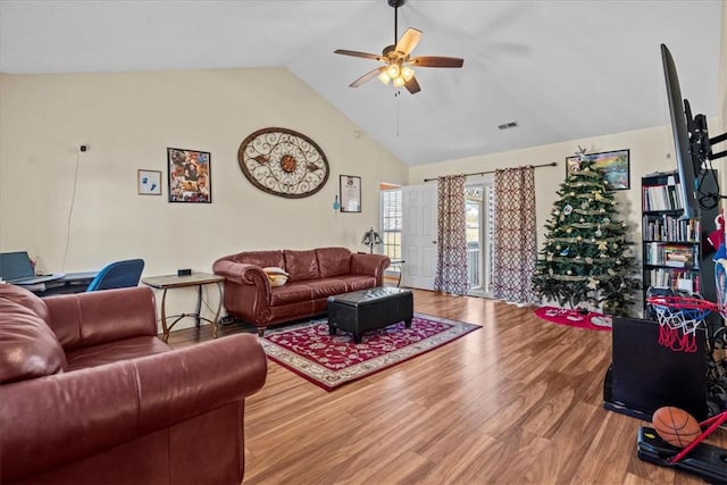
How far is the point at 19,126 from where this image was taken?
10.1 feet

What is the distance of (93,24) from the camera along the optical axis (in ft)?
8.32

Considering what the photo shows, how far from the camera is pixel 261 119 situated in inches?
184

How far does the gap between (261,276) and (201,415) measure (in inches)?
96.5

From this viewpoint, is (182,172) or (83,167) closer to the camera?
(83,167)

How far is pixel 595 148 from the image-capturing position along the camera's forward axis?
4.59 meters

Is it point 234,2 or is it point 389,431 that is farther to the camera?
point 234,2

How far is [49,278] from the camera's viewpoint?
2.84m

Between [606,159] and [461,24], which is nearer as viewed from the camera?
[461,24]

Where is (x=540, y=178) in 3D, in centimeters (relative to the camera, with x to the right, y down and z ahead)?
(262, -94, 505)

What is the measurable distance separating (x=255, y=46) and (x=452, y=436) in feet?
13.7

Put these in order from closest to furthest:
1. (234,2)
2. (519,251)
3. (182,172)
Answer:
(234,2)
(182,172)
(519,251)

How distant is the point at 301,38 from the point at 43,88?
8.35 ft

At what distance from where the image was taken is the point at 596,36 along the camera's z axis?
316 cm

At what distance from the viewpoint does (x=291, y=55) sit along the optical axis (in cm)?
438

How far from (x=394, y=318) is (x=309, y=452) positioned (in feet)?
6.35

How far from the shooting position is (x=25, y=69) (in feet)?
9.82

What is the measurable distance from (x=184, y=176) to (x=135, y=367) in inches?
137

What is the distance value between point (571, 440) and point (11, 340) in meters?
2.46

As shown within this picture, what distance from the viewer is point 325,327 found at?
12.8 ft

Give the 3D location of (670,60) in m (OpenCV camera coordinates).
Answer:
(1.36, -0.80, 1.50)

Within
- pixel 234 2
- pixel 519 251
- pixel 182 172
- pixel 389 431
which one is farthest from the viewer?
pixel 519 251

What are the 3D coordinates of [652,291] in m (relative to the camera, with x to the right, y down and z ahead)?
(2.96, 0.50, 3.48)
